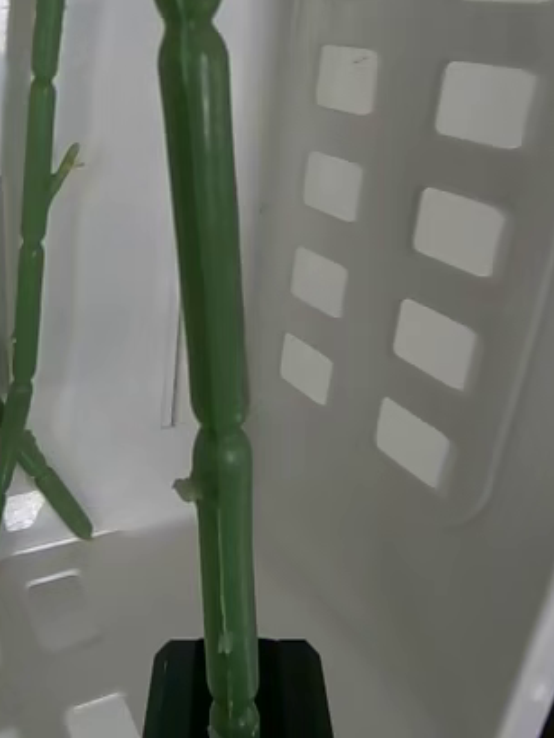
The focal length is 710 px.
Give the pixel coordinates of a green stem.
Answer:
[203, 183]

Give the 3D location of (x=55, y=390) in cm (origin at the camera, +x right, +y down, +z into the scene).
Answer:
(-5.7, 0.5, 17.8)

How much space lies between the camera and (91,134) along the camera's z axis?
153 millimetres

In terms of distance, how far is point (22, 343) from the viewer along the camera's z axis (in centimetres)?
16.3

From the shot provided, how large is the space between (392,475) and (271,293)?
5.8cm

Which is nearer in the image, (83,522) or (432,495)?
(432,495)

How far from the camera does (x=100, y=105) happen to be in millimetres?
152

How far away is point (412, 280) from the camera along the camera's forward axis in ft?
0.501

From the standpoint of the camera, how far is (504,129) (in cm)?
12.8

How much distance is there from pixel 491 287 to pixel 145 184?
0.083m

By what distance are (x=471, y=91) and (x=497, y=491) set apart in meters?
0.078

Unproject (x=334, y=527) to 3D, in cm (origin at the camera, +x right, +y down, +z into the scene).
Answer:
(1.5, 4.1, 19.0)

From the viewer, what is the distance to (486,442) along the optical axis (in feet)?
0.479

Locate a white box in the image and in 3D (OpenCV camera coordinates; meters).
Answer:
[524, 273], at (0.045, -0.018, 0.131)

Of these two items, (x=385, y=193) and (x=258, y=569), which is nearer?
(x=385, y=193)

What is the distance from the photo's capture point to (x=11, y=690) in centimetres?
16.8

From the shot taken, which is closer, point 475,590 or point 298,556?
point 475,590

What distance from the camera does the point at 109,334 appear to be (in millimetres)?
180

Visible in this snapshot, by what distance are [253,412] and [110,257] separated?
0.220 feet
